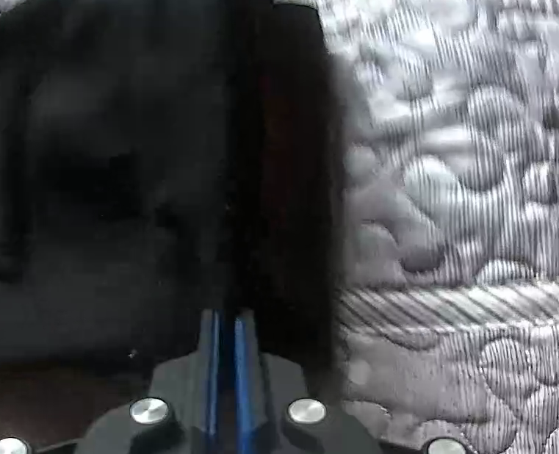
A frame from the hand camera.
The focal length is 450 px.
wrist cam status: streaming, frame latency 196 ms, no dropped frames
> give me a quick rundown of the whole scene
A large, dark, soft-looking item fills most of the left side, lying on a grey quilted cover with a raised swirly pattern. The gripper reaches in from the bottom edge, over the dark item. The image is somewhat blurry, so it's hard to tell exactly what the dark item is.
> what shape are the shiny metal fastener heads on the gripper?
They're round.
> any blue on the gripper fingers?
Yes, along their inner edges.
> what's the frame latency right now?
Frame latency is 196 ms.
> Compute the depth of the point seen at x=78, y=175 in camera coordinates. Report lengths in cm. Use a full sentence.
Relative to the camera, the point seen at x=78, y=175 sits at a depth of 15.5 centimeters.
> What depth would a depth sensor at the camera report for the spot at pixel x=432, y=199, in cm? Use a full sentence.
In this image, the depth of the spot at pixel x=432, y=199 is roughly 16.2 centimeters.
